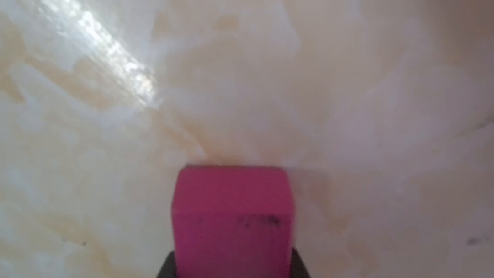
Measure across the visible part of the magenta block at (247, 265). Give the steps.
Real span: about 2.8 cm
Edges: (177, 265), (289, 265)
Apparent span = 289 - 177 = 112 px
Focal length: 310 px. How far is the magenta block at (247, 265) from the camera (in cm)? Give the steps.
Depth = focal length * real span / apparent span = 310 * 2.8 / 112 = 7.8 cm
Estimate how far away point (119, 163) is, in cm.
8.4
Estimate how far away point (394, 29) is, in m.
0.066
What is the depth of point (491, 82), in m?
0.070
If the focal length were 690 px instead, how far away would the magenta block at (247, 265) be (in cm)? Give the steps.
Depth = focal length * real span / apparent span = 690 * 2.8 / 112 = 17.2 cm
